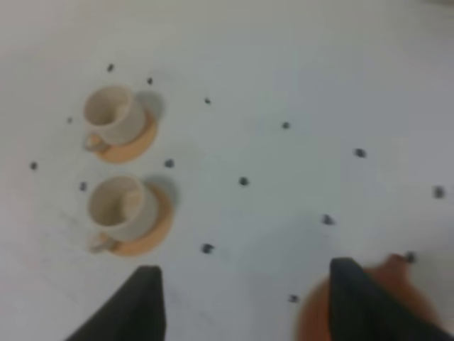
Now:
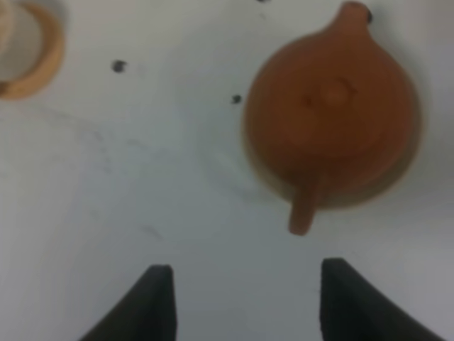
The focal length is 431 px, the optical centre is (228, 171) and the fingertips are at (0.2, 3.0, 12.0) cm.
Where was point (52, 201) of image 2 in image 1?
out of view
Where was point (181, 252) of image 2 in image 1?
out of view
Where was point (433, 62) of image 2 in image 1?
out of view
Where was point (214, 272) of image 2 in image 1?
out of view
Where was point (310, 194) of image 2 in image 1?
out of view
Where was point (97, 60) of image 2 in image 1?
[193, 240]
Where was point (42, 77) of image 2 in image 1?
[148, 243]
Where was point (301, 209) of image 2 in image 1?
out of view
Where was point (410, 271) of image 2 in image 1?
out of view
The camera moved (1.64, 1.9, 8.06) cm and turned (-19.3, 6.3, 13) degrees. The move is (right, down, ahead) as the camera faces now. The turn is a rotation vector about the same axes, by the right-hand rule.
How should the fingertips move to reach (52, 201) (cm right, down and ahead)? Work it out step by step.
In image 1: out of view, so can't triangulate
Depth by eye ≈ 30.1 cm
Right of the camera = (x - centre x) · depth / focal length = (52 - 228) · 30.1 / 431 = -12.3 cm
Down from the camera = (y - centre y) · depth / focal length = (201 - 171) · 30.1 / 431 = 2.1 cm
Offset = (right, down, depth) - fingertips = (-12.3, 2.1, 30.1) - (0.2, 3.0, 12.0) = (-12.5, -0.9, 18.1) cm
Would the fingertips close on that exact spot? no
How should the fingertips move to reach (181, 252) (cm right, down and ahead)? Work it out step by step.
In image 1: out of view, so can't triangulate
Depth by eye ≈ 28.5 cm
Right of the camera = (x - centre x) · depth / focal length = (181 - 228) · 28.5 / 431 = -3.1 cm
Down from the camera = (y - centre y) · depth / focal length = (252 - 171) · 28.5 / 431 = 5.4 cm
Offset = (right, down, depth) - fingertips = (-3.1, 5.4, 28.5) - (0.2, 3.0, 12.0) = (-3.3, 2.4, 16.5) cm
Would the fingertips close on that exact spot? no
